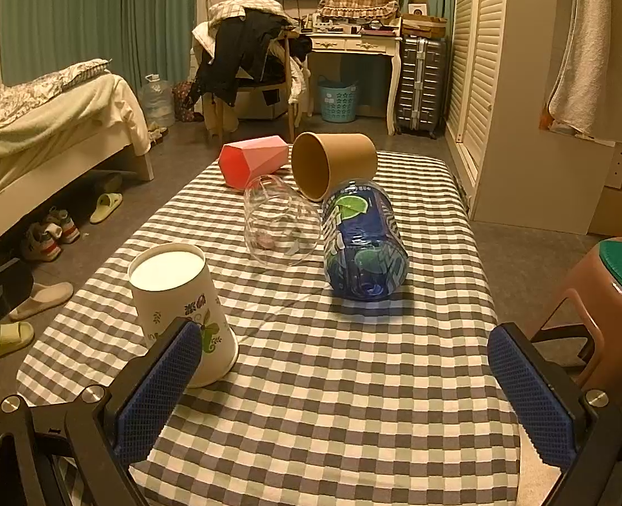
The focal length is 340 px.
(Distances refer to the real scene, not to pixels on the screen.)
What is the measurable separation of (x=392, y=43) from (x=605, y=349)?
2210 mm

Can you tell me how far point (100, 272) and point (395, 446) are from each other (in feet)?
1.057

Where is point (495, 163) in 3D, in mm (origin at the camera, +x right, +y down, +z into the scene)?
(720, -343, 1175)

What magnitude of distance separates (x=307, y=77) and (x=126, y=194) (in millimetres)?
1299

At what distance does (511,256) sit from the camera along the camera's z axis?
1145mm

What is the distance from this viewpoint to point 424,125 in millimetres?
2208

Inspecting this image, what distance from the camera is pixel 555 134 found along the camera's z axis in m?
1.024

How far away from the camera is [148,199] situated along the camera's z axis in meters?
1.543

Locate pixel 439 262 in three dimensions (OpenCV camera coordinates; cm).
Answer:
(12.8, 1.1, 32.8)

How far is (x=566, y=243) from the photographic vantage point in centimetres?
118.7

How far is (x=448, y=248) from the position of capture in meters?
0.345

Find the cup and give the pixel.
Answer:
[182,306]

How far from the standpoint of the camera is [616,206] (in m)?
1.104

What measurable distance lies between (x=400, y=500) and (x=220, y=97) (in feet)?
6.468

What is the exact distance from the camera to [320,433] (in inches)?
7.61

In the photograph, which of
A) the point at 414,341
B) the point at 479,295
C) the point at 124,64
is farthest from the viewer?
the point at 124,64

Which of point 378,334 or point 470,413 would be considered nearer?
point 470,413

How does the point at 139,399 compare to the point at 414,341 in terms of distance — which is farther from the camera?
the point at 414,341
